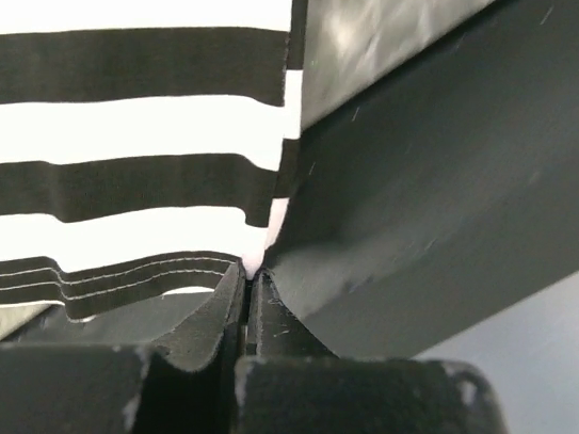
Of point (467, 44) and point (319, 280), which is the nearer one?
point (467, 44)

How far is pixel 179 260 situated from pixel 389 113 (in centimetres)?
9.3

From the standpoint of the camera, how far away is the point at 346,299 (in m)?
0.17

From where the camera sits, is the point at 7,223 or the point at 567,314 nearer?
the point at 7,223

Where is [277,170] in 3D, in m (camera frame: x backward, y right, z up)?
(-0.141, -0.004, 0.016)

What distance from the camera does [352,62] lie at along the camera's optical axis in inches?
5.19

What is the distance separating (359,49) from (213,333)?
9.5cm

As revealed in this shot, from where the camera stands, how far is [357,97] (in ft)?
0.45

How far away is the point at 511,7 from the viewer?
0.423 feet

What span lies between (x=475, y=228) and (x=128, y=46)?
5.42 inches

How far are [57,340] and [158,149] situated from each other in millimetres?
100

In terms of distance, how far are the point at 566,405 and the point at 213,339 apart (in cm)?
23.8

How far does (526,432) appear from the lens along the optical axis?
242mm

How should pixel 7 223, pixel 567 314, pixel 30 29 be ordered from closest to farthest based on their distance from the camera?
pixel 30 29 < pixel 7 223 < pixel 567 314

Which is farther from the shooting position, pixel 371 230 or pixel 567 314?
pixel 567 314

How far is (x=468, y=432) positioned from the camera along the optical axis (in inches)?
1.18

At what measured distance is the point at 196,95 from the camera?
12.7cm

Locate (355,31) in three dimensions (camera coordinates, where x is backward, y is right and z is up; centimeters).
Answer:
(-12.8, 2.0, 5.6)

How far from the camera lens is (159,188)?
142 mm

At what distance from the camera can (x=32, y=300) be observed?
161mm

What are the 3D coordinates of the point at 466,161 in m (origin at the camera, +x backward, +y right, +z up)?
(-0.150, 0.062, 0.020)

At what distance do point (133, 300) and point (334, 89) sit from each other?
0.11 meters

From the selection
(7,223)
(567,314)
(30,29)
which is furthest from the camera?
(567,314)
